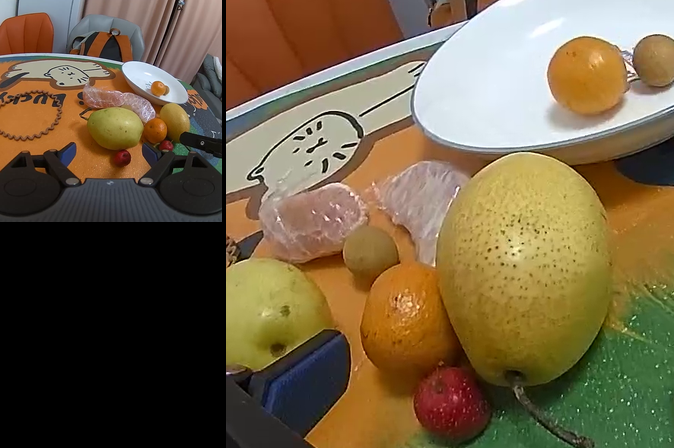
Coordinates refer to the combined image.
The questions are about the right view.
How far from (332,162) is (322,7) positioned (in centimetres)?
75.5

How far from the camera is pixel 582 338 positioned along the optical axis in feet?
0.553

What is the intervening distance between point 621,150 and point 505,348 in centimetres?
10.4

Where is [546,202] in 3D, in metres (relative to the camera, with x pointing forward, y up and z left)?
(0.173, 0.007, -0.029)

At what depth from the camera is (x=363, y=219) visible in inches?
10.91

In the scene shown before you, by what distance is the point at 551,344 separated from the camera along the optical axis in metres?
0.163

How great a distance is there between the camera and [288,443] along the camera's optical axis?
0.236 feet

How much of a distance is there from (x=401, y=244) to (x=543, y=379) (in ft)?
0.437

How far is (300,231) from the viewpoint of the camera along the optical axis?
0.962 ft

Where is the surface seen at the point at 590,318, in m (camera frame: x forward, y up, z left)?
(0.169, -0.029, -0.043)

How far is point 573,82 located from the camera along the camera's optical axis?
267 mm

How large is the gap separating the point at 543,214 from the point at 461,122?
0.135 m

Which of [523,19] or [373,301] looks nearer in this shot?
[373,301]

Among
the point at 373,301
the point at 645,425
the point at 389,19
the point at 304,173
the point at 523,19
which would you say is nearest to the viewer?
the point at 645,425

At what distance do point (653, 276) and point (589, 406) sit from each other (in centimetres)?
5.5

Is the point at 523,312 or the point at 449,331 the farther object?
the point at 449,331

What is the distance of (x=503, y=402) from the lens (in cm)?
19.2

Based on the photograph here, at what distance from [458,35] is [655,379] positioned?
0.253 meters

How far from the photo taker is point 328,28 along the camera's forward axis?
1.049 meters

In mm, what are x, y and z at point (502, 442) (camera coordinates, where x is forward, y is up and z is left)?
(181, -74, -16)

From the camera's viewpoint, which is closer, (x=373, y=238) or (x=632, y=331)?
(x=632, y=331)

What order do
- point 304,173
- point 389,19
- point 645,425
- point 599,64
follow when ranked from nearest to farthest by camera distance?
point 645,425 < point 599,64 < point 304,173 < point 389,19

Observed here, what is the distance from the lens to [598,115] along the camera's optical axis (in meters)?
0.275
